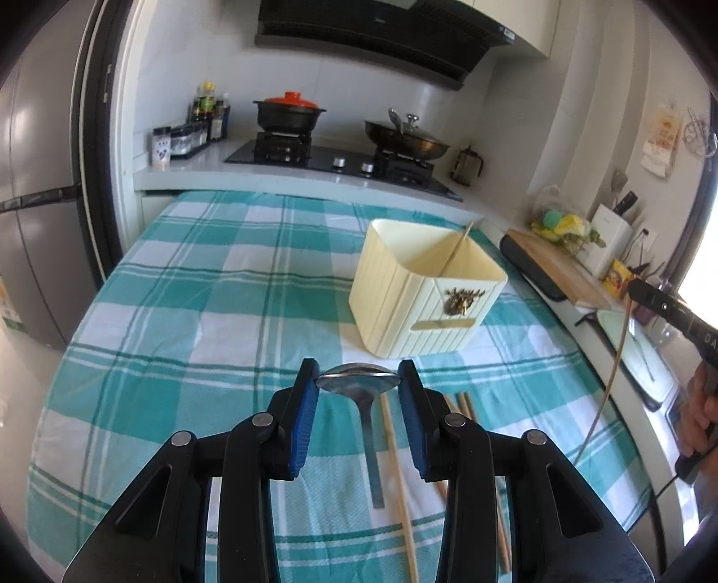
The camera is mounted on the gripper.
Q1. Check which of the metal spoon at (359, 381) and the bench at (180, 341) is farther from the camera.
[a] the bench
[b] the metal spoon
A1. [a] the bench

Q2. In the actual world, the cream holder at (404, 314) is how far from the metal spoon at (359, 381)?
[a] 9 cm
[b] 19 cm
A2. [b] 19 cm

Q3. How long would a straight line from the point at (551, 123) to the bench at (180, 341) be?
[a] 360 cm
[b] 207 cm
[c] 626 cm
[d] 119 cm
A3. [d] 119 cm

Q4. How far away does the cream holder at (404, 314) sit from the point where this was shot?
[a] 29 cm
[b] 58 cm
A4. [a] 29 cm

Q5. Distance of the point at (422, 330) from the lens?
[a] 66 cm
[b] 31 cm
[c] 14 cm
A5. [b] 31 cm

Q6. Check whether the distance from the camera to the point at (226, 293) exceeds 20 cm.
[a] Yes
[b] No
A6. [a] Yes

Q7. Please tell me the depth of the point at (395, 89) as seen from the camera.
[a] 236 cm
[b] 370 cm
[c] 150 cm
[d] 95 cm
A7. [d] 95 cm

